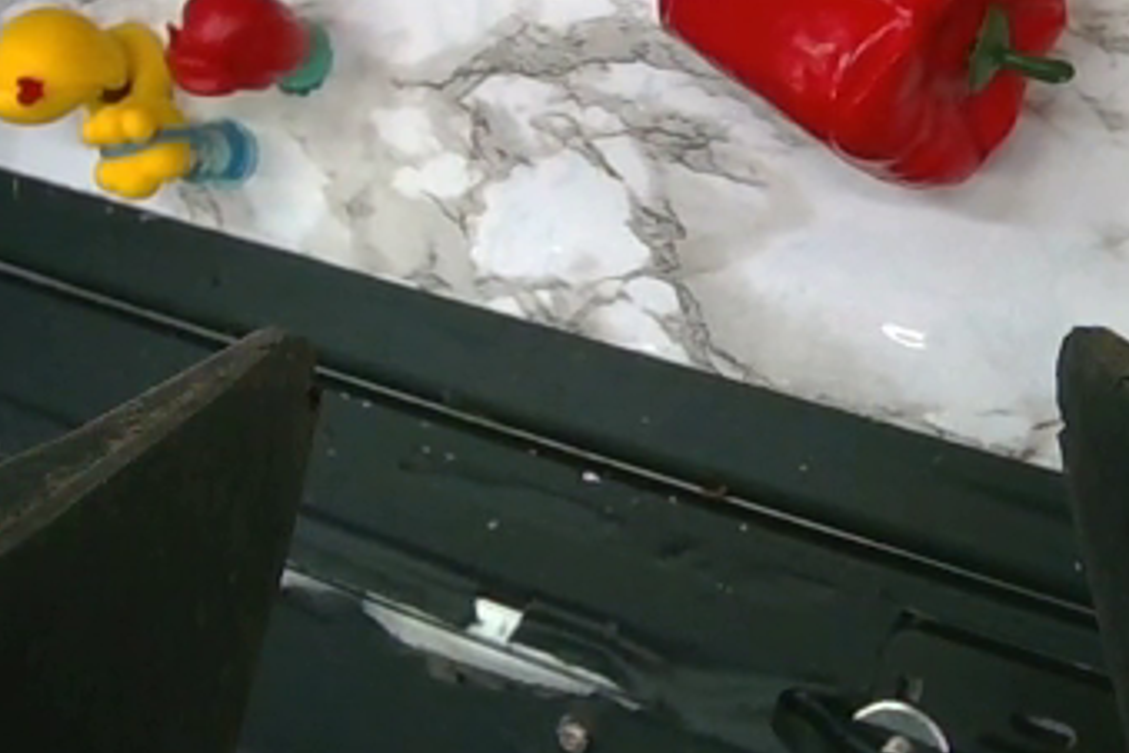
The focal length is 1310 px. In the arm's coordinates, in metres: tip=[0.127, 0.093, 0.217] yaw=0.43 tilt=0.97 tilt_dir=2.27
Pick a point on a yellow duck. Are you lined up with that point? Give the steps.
Yellow duck: at (51, 61)
Spot straight below the gripper: (997, 291)
Error right in the picture ≈ -0.276 m
Error up in the picture ≈ 0.072 m
Picture right, in the arm's axes = (cos(yaw), sin(yaw)) = (cos(0.43), sin(0.43)) = (0.909, 0.417)
Picture up, in the arm's axes = (-sin(yaw), cos(yaw)) = (-0.417, 0.909)
Move = error right · picture right + error up · picture up = -0.276 · (0.909, 0.417) + 0.072 · (-0.417, 0.909) = (-0.281, -0.050) m
Goal = tip + move = (0.127, 0.093) + (-0.281, -0.050) = (-0.154, 0.043) m
Length of the move = √((-0.281)² + (-0.050)²) = 0.285 m
Lined up (within 0.02 m)? 0.285 ≥ 0.02, so no
